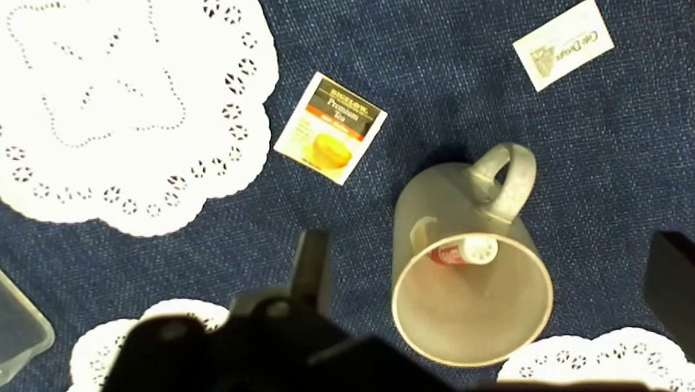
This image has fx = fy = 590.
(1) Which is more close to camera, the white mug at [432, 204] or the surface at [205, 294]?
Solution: white mug at [432, 204]
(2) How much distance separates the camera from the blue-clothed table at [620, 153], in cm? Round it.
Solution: 41
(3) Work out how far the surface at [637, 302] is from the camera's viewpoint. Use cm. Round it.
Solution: 47
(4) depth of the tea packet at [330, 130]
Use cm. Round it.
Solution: 41
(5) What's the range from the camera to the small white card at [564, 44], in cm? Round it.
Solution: 38
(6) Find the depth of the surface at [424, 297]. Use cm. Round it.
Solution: 38
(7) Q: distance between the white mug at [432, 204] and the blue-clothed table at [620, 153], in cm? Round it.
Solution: 16
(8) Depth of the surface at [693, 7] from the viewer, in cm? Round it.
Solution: 37
